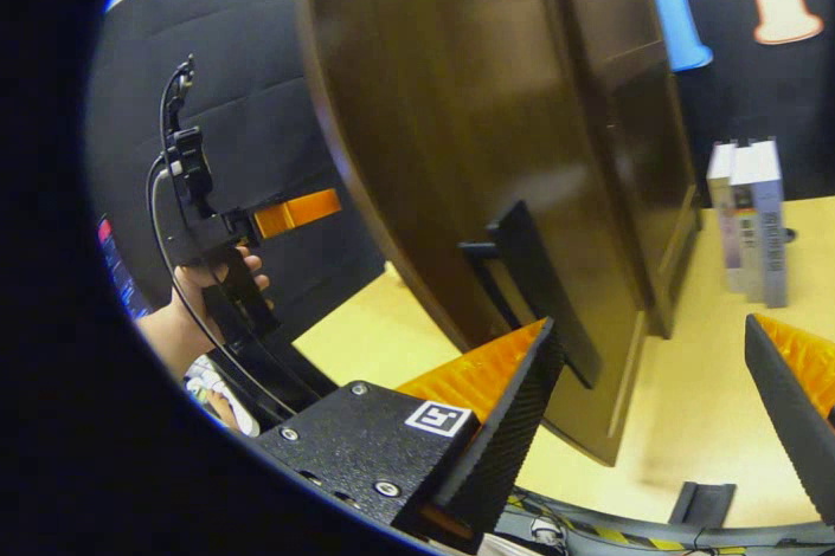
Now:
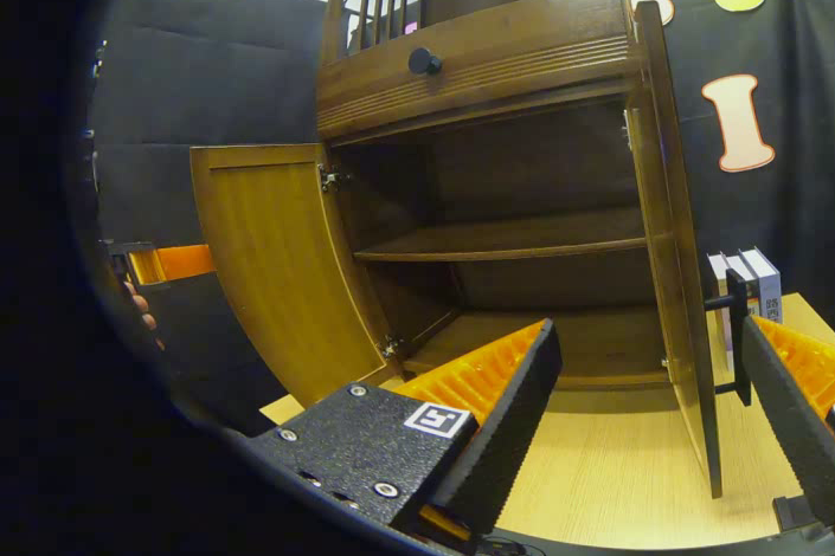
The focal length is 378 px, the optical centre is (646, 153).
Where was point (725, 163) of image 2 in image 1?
[762, 34]
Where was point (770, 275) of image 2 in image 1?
[771, 179]
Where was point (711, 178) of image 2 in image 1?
[745, 50]
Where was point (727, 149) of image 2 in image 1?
[764, 19]
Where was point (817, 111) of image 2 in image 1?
out of view
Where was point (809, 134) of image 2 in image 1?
out of view
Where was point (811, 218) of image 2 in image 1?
out of view
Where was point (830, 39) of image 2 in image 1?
out of view
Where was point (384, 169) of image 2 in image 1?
hidden
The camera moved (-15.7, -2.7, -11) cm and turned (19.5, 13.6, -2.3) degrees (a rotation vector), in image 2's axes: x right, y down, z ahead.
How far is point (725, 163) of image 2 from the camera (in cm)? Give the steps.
Same point in image 1: (762, 34)
Lens distortion: too large to triangulate
Estimated depth ≈ 116.6 cm
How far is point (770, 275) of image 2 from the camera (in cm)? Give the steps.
Same point in image 1: (771, 179)
Lens distortion: too large to triangulate
Estimated depth ≈ 56.2 cm
